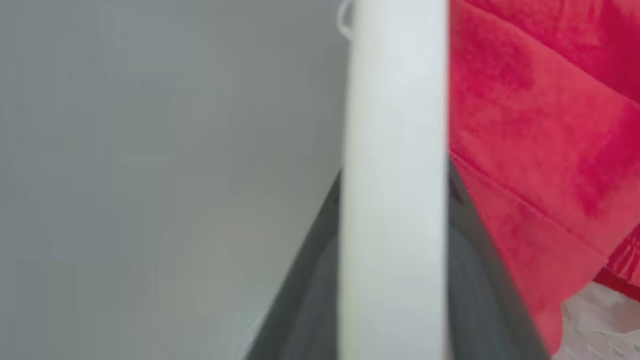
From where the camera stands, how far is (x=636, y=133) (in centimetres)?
10.0

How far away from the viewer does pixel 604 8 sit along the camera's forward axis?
0.327 feet

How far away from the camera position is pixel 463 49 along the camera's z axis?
0.10m

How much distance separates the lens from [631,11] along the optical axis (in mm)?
97

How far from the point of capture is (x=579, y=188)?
0.328 ft

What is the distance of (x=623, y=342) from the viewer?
0.16m

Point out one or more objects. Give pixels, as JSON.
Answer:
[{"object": "handle", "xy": [394, 86]}]

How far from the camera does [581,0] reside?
0.329 ft

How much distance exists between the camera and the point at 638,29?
9.9cm

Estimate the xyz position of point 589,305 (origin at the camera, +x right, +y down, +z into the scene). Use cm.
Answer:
(11.6, 5.6, 16.6)

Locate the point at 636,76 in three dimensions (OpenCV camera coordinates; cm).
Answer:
(9.7, -3.1, 10.7)
